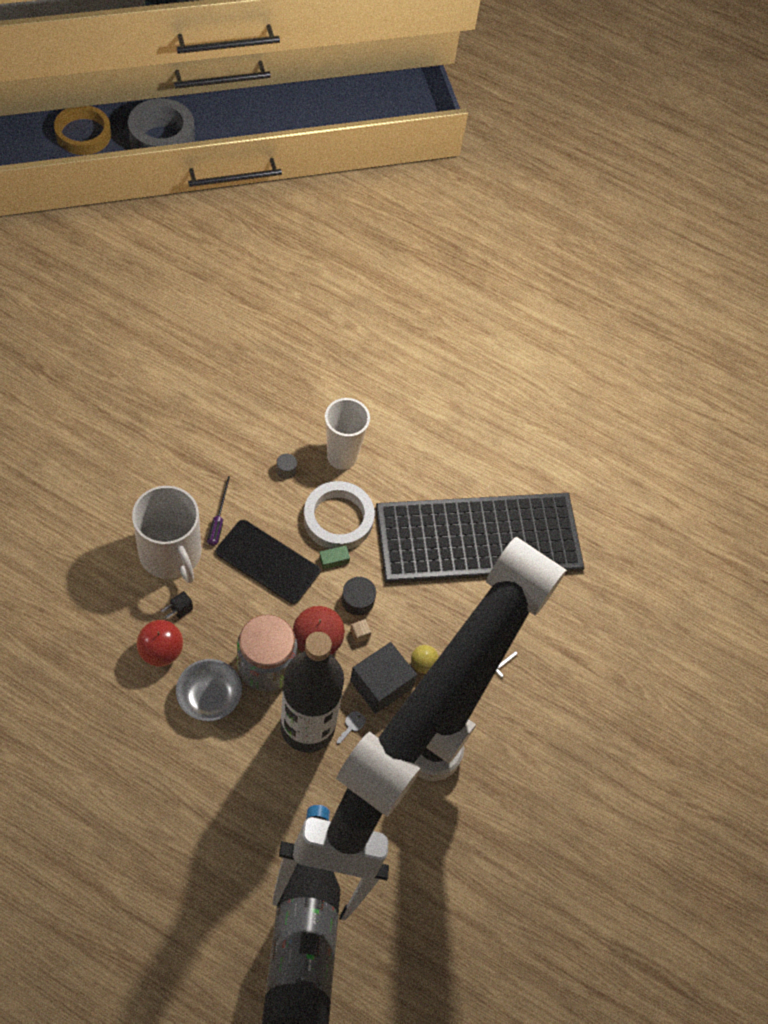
camera depth of the jar at 265,652 (m):
1.69
camera depth of point 345,656 (m):
1.80
camera depth of the plug at 179,606 (m):
1.78
camera depth of the cylinder at 358,596 (m):
1.82
camera depth of the screwdriver at 217,523 (m):
1.87
camera depth of point 246,606 (m):
1.83
